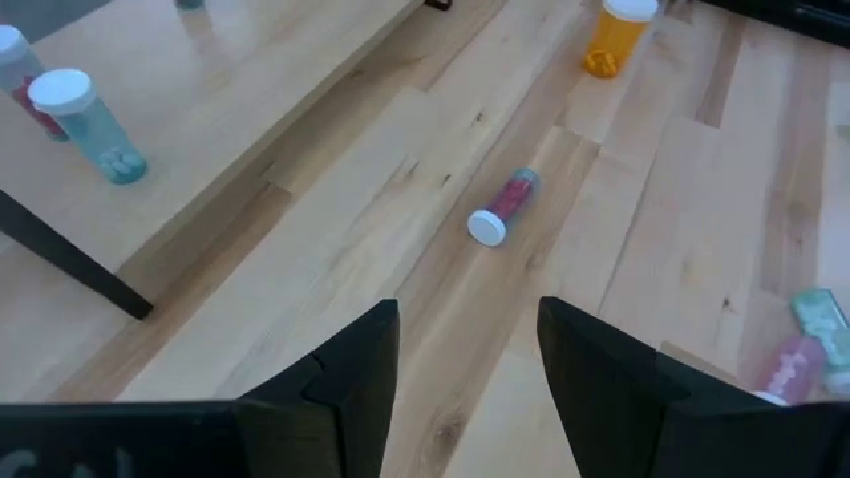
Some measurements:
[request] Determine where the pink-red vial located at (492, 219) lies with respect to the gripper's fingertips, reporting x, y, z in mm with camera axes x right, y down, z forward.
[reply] [32, -35, 177]
